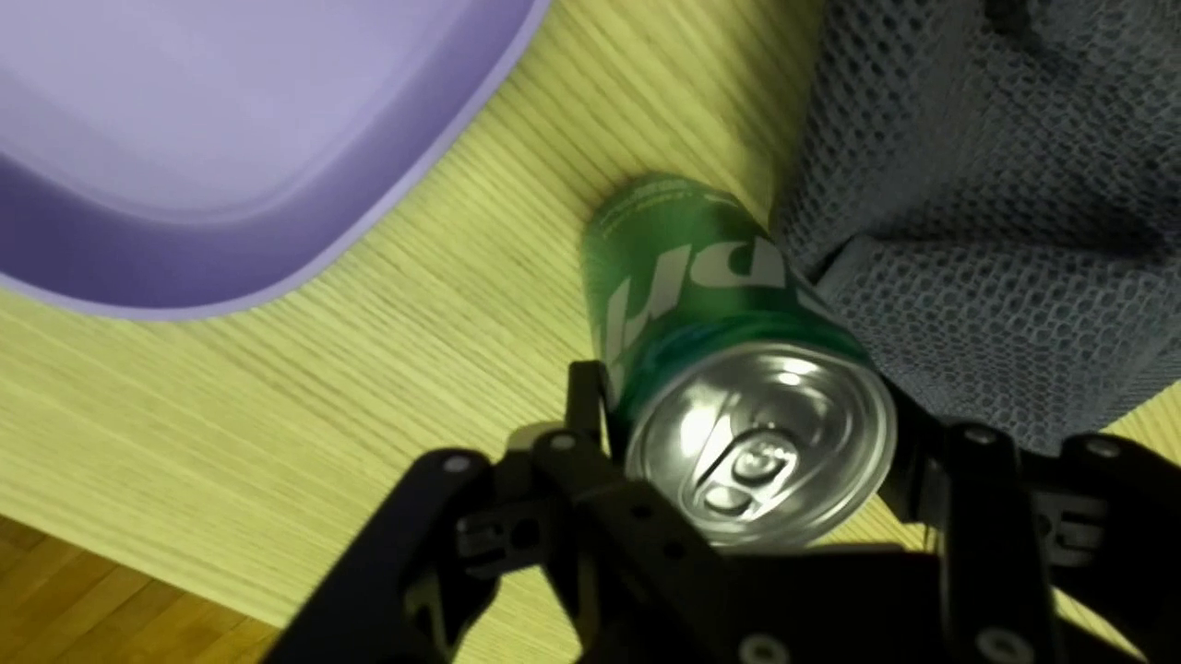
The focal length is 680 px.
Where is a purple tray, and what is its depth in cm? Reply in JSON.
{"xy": [227, 125], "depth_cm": 18.6}
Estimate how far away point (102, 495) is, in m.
0.24
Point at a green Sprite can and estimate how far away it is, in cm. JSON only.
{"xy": [752, 407], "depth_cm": 13.4}
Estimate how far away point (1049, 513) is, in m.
0.11
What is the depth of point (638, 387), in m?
0.14
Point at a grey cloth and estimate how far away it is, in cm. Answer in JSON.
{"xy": [978, 219], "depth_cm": 22.1}
